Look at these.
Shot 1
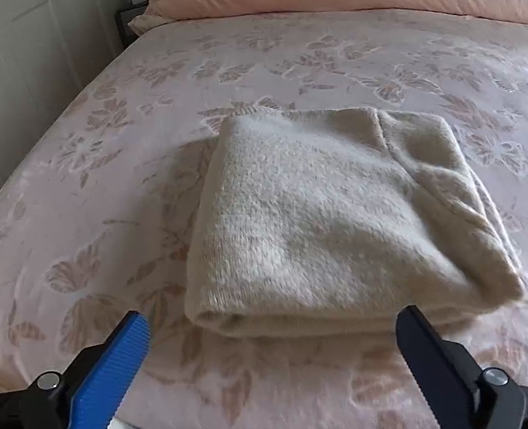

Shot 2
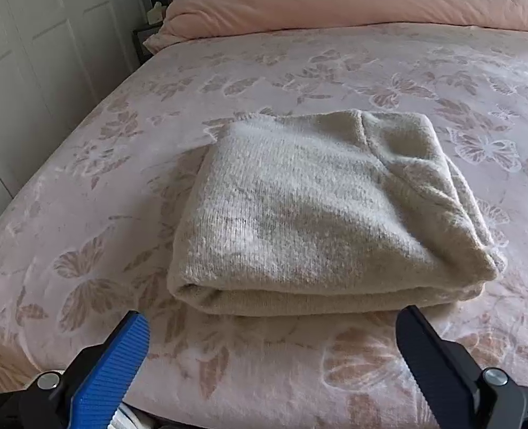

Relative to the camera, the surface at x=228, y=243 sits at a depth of 23.8 cm.
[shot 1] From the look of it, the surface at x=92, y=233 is 34.0 cm from the camera.
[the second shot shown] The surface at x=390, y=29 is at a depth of 84.2 cm.
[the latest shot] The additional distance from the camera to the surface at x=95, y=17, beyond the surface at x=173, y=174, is 90.2 cm.
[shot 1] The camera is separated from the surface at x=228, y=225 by 23.5 cm.
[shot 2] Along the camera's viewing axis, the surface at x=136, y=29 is 162.4 cm out.
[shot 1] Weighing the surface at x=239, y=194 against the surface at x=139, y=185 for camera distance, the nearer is the surface at x=239, y=194.
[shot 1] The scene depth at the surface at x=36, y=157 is 46.9 cm.
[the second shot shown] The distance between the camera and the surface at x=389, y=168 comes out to 28.1 cm.
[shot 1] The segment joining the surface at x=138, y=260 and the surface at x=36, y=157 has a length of 34.3 cm.
